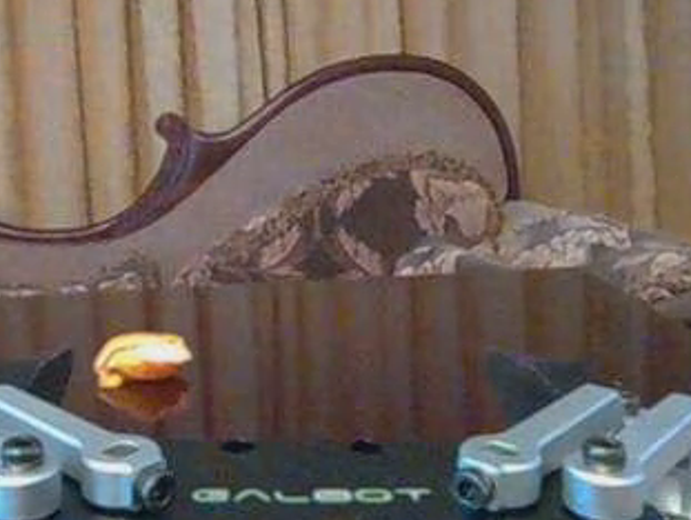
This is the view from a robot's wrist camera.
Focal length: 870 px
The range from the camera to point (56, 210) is 2.5 metres.
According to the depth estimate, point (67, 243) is 2.0 metres from the camera.
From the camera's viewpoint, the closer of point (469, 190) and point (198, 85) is point (469, 190).
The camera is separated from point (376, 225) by 1.8 metres.
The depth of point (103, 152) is 2.5 metres.
